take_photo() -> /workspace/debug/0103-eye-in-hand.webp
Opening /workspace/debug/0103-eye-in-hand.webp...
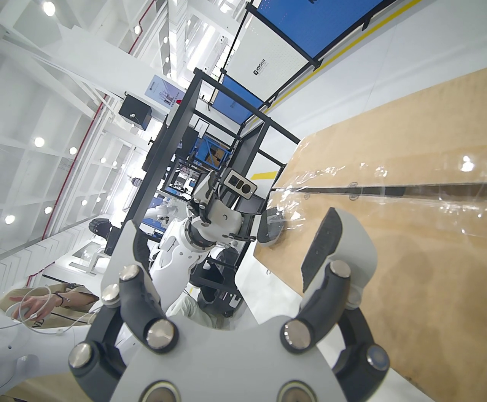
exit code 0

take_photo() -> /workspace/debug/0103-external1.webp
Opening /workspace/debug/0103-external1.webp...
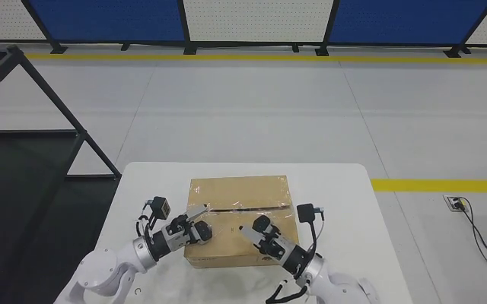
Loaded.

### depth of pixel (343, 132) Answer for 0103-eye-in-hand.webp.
0.251 m

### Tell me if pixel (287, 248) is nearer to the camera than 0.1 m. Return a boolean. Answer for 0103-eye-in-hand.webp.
False

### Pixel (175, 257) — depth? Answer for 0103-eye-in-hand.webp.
0.360 m

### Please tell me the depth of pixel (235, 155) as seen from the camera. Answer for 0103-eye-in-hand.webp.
1.045 m

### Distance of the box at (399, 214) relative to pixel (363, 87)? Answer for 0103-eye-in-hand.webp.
1.823 m

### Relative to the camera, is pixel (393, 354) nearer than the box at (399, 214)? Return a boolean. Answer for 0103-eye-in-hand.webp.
True

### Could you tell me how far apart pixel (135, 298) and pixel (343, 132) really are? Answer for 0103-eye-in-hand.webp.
0.290 m

